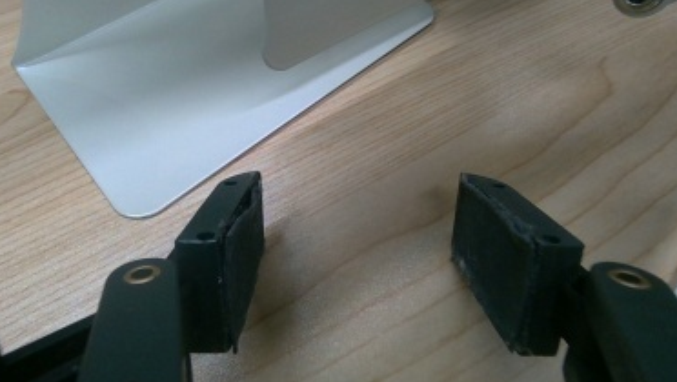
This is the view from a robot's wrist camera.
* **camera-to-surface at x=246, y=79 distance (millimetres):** 138
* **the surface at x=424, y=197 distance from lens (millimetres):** 118
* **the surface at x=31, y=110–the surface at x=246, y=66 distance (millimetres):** 73
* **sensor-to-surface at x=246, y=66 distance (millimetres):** 141
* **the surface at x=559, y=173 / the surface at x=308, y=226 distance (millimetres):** 79
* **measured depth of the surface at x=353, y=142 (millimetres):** 126
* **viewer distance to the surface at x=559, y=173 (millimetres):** 124
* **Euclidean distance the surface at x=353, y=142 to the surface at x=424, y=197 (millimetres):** 28
